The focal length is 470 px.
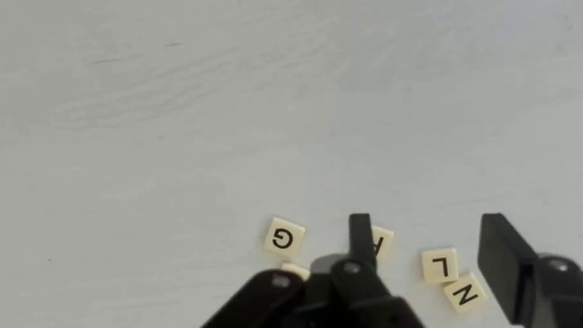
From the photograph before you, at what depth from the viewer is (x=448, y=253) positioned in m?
0.246

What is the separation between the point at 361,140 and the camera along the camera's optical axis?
23.9 cm

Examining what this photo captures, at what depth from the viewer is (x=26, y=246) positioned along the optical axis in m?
0.287

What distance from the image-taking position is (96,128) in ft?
0.855

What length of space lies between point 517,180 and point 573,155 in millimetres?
29

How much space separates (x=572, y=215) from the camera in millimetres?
231

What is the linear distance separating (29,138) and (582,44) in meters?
0.281

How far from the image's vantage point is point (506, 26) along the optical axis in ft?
0.702

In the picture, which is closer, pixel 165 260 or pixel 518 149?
pixel 518 149

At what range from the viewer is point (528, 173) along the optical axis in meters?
0.229

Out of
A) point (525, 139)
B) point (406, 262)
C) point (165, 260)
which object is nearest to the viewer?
point (525, 139)

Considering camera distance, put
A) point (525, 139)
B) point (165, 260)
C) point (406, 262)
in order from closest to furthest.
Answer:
point (525, 139) < point (406, 262) < point (165, 260)

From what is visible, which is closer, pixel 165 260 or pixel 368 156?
pixel 368 156

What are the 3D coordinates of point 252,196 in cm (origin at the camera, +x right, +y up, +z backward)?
(-2.1, -1.7, -25.7)

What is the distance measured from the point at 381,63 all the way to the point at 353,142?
0.041 metres

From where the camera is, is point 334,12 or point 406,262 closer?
point 334,12

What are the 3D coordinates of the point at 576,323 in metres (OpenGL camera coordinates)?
(0.057, -0.032, -0.088)

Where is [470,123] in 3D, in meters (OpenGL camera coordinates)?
(0.089, 0.020, -0.228)

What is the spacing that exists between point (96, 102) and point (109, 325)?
0.133 meters

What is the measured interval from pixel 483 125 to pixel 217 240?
15.3 centimetres

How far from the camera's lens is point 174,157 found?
0.258 metres

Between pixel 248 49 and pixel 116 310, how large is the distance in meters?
0.172

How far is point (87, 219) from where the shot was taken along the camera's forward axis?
0.276m
